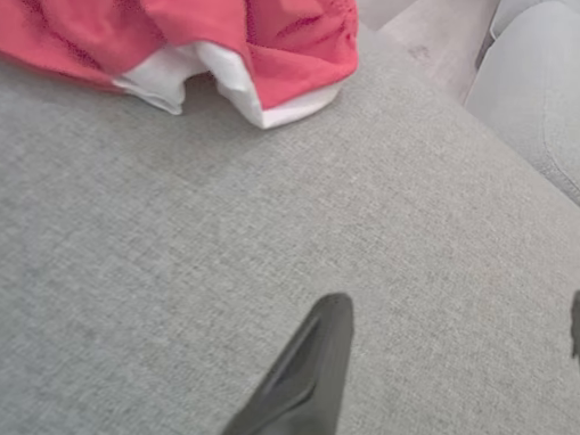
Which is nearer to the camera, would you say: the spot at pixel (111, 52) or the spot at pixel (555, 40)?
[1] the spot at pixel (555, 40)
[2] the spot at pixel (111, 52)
2

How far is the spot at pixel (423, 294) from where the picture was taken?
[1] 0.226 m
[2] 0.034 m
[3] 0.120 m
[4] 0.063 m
1

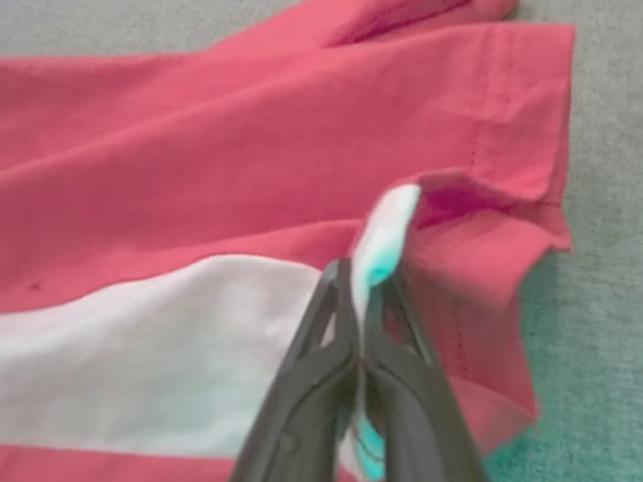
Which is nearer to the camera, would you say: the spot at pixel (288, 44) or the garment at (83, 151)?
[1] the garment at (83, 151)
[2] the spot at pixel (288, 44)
1

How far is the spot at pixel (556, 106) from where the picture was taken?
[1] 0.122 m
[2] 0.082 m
1

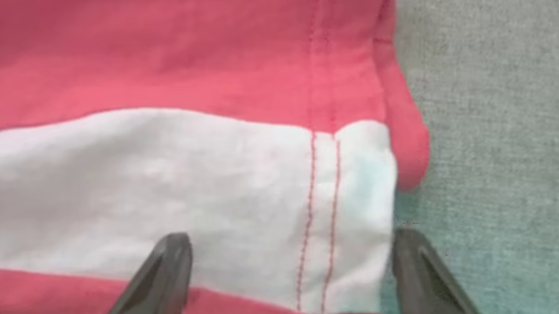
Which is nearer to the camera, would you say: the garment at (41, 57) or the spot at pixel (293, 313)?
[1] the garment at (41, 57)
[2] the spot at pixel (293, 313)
2

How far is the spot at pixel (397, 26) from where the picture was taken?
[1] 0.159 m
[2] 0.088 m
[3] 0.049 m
1

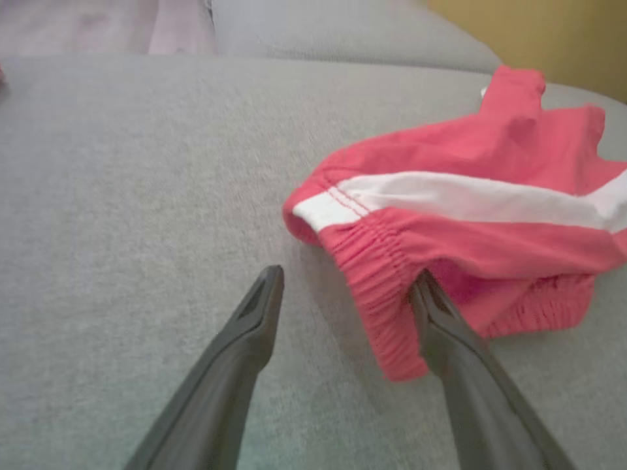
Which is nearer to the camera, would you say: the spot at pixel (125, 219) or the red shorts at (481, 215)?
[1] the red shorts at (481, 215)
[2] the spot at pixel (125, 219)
1

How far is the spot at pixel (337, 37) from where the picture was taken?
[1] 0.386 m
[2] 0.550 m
2

